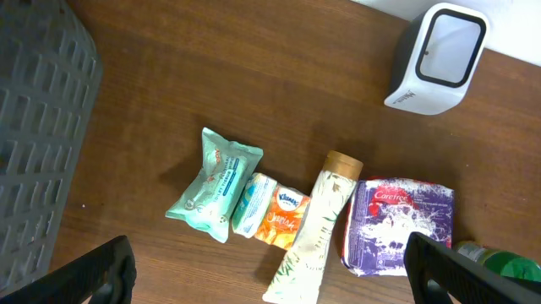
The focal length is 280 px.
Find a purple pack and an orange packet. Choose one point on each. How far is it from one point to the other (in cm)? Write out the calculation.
Purple pack: at (399, 206), depth: about 33.5 cm
Orange packet: at (279, 227), depth: about 34.7 cm
Difference across the image: about 15.0 cm
Depth difference = 34.7 - 33.5 = 1.2 cm
Straight-line distance = sqrt(difference across the image^2 + depth difference^2) = sqrt(15.0^2 + 1.2^2) = 15.0 cm
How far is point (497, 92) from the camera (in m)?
0.44
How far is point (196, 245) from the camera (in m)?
0.36
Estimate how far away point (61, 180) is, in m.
0.31
